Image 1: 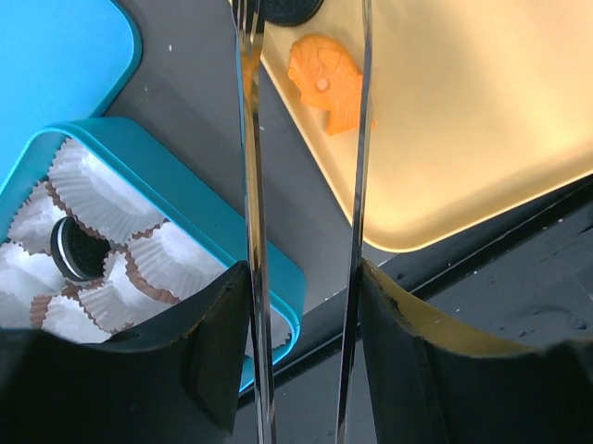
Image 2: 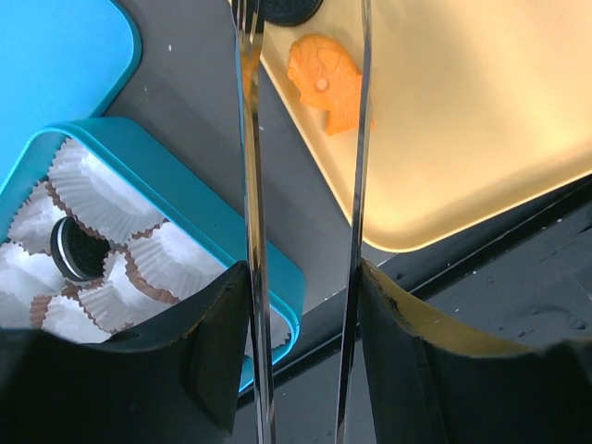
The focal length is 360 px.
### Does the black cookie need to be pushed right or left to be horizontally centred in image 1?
Right

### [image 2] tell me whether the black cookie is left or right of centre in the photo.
Left

